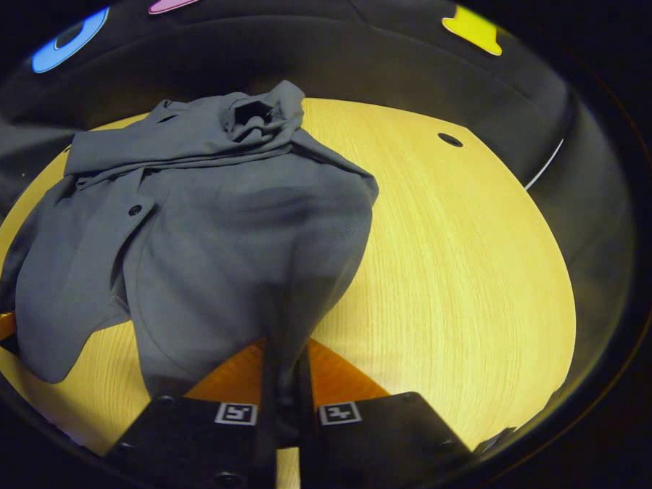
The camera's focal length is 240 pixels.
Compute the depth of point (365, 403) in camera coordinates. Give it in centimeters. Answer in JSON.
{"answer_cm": 6.9}

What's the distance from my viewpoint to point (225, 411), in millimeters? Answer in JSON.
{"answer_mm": 58}

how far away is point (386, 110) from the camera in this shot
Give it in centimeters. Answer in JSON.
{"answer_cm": 43.3}

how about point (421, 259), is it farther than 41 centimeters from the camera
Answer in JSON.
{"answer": false}

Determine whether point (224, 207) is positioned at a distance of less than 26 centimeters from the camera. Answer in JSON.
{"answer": true}

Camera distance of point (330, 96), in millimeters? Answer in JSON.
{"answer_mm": 427}

